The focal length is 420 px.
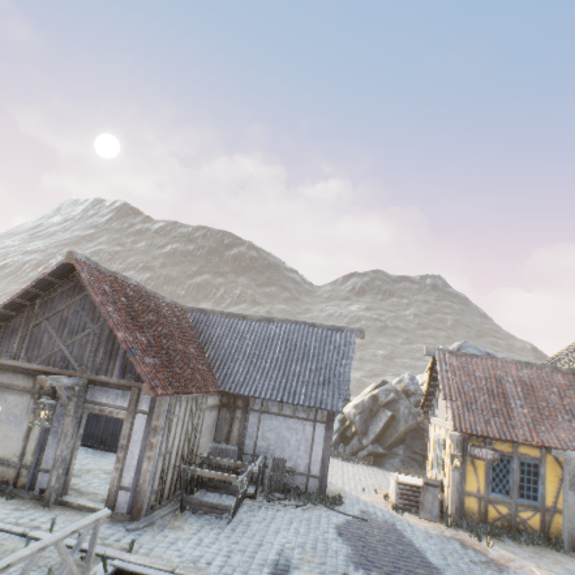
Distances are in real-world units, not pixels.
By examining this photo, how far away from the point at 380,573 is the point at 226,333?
9.88 m

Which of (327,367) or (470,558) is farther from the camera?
(327,367)

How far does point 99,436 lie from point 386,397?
50.9 feet

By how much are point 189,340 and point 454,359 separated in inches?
410

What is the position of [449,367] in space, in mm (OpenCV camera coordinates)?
(6262, 3109, 16421)

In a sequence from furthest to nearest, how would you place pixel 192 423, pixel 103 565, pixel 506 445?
pixel 506 445, pixel 192 423, pixel 103 565

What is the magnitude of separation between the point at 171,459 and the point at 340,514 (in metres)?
5.60

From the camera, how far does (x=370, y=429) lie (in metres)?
23.6

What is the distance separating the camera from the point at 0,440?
10.6 m

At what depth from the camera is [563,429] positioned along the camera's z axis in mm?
14466

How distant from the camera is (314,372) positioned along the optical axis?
1533 centimetres

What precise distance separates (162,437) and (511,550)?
413 inches

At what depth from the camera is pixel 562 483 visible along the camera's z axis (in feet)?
45.6

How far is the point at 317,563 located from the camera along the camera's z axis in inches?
365

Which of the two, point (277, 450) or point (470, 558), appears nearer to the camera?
point (470, 558)

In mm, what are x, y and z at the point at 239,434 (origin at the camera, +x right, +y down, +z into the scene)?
(-1753, 5308, 15094)

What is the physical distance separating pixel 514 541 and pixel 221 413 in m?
10.2

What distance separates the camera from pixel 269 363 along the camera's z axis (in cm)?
1568

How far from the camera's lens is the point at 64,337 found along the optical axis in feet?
35.4

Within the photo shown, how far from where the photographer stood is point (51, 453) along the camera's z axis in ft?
34.1

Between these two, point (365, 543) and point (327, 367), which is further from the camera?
point (327, 367)

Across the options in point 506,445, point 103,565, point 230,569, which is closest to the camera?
point 103,565

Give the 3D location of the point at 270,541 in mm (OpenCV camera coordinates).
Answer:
(-416, 6037, 10041)
